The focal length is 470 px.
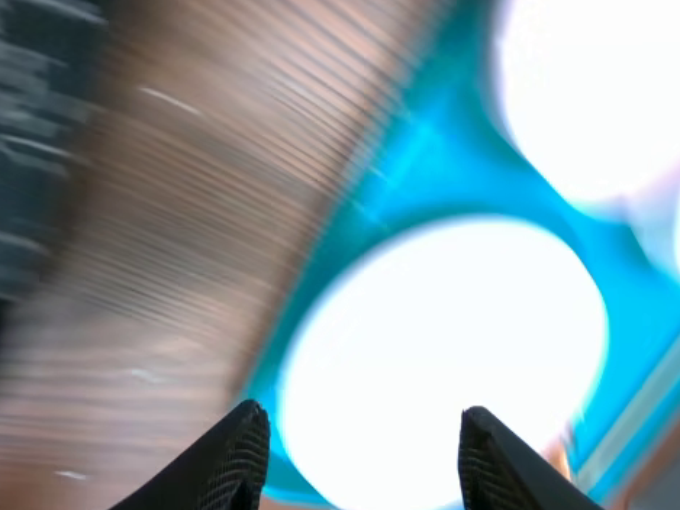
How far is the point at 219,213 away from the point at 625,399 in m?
0.31

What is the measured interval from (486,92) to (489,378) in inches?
6.50

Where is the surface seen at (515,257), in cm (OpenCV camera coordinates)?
(9.3, 0.1, 24.5)

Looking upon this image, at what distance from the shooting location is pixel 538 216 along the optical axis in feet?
0.81

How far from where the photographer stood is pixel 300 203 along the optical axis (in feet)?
0.69

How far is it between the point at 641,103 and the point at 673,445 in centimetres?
33.2

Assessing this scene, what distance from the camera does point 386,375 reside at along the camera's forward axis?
0.838ft

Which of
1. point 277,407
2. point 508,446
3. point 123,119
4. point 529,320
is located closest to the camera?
point 508,446

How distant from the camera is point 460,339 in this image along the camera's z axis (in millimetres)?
261

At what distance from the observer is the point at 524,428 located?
30.1 cm

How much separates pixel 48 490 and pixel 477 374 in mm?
232

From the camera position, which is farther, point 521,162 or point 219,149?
point 521,162

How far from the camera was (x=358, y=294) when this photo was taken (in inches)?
9.02

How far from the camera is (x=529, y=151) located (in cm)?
18.6

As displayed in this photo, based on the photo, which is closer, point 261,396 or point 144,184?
point 144,184

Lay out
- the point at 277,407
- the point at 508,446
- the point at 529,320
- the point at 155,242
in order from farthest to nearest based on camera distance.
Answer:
1. the point at 529,320
2. the point at 277,407
3. the point at 155,242
4. the point at 508,446

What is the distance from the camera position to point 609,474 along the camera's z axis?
0.36 metres

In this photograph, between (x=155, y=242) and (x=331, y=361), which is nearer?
(x=155, y=242)

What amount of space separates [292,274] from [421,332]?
7.8cm

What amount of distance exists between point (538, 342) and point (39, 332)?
25.7cm

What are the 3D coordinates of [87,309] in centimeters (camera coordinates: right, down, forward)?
(-10.7, 2.3, 20.5)

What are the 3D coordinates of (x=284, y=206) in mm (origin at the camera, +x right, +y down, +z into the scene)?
(-24, -21, 210)

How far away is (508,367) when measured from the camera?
27.9 centimetres
